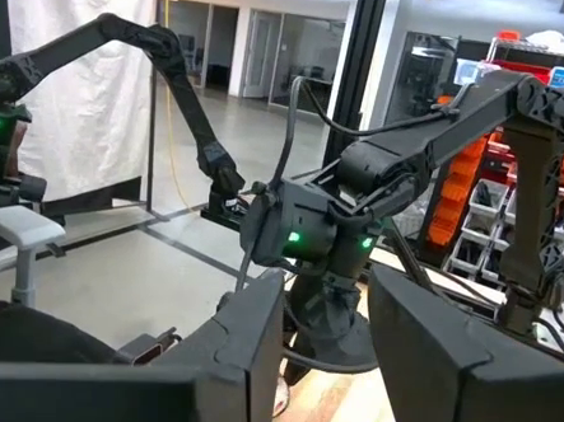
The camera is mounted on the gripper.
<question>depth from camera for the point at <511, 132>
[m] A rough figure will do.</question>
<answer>It's roughly 0.51 m from the lens.</answer>
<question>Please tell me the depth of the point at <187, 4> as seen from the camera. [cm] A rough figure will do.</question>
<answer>It's about 570 cm away.</answer>
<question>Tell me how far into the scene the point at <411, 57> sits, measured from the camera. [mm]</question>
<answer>Roughly 5192 mm from the viewpoint.</answer>
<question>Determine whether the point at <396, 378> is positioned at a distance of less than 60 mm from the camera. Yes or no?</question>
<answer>no</answer>
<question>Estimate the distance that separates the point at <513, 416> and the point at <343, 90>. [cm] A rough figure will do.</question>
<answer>Just about 73 cm.</answer>
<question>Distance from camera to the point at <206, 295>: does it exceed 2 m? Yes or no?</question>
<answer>yes</answer>
